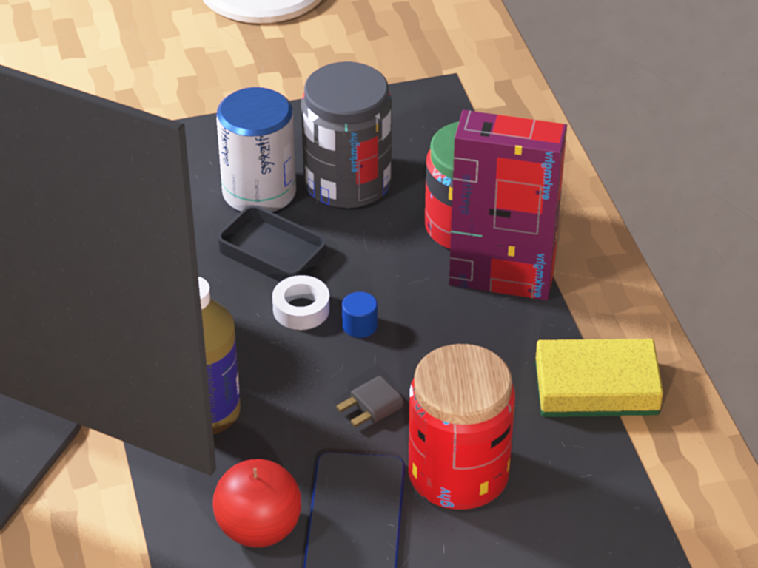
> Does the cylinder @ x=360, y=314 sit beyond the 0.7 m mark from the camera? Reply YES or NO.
YES
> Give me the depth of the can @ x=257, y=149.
1.83 m
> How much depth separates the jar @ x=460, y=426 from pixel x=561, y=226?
0.33 m
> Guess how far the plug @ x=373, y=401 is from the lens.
1.70 m
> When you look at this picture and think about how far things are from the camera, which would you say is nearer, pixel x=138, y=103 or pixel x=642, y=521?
Pixel x=642, y=521
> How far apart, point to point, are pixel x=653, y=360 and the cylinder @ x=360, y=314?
0.27 m
